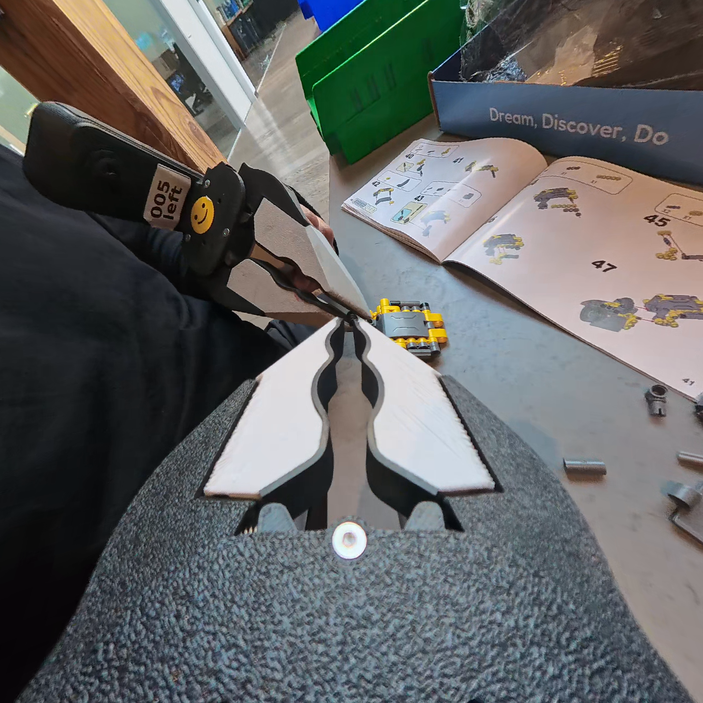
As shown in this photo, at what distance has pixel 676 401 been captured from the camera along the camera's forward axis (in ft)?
0.491

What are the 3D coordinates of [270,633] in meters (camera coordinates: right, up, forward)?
(-0.011, -0.040, 0.041)

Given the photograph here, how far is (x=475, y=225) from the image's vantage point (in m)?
0.261

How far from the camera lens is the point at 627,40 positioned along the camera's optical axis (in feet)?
0.653

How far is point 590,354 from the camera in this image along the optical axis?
17.7 centimetres

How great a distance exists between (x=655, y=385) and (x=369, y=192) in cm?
33.0

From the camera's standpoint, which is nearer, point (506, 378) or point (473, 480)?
point (473, 480)

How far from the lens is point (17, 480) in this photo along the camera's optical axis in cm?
17.2

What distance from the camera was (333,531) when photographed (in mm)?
55

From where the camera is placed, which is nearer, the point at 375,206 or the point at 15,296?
the point at 15,296

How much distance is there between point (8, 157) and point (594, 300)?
0.458 metres

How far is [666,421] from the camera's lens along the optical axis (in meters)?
0.148

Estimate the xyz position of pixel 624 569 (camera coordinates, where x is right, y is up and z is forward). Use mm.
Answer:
(121, -96, 130)

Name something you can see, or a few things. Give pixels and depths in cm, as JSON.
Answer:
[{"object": "table", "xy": [513, 365], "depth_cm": 19.4}, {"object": "yellow-grey brick assembly", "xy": [409, 327], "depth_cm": 22.0}, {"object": "open instruction booklet", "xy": [532, 213], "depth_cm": 22.7}]

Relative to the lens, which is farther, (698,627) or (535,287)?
(535,287)

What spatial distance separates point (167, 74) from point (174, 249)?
511.5cm

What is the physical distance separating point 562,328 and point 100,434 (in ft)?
1.056

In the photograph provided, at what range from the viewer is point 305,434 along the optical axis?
7.6 centimetres
